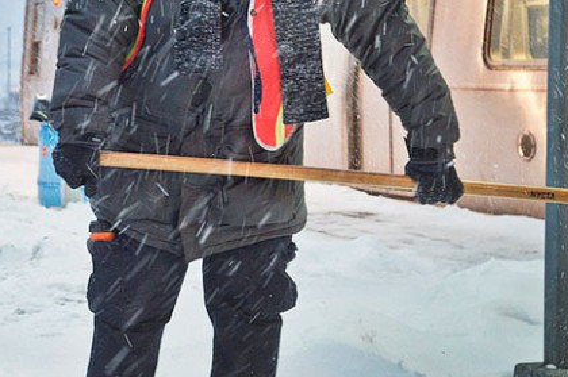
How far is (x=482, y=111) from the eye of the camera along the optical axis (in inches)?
477

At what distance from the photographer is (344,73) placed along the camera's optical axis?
13822 mm

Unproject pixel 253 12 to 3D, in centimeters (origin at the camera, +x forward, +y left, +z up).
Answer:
(389, 8, 48)

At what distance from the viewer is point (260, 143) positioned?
3954mm

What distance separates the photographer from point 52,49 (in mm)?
21749

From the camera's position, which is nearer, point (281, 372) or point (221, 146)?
point (221, 146)

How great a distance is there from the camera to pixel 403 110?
4.20 m

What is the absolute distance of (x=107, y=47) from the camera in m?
3.80

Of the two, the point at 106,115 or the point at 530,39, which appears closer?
the point at 106,115

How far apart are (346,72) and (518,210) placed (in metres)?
2.46

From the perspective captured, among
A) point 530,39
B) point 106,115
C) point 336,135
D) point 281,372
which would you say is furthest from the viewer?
point 336,135

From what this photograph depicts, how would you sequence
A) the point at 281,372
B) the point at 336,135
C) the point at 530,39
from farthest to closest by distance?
the point at 336,135
the point at 530,39
the point at 281,372

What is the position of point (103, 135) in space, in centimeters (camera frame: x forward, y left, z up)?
(380, 48, 14)

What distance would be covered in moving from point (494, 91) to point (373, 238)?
2.06 meters

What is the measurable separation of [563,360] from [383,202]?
8525mm

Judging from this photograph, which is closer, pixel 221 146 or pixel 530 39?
pixel 221 146

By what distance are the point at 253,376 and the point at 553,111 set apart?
1906mm

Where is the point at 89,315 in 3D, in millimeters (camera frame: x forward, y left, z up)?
(7216, 989, -649)

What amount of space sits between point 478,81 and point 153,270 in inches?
340

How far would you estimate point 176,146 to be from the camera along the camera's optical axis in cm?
394

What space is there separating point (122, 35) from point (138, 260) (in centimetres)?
61

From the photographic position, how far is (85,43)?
3783 millimetres

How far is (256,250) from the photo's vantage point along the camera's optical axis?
13.1 feet
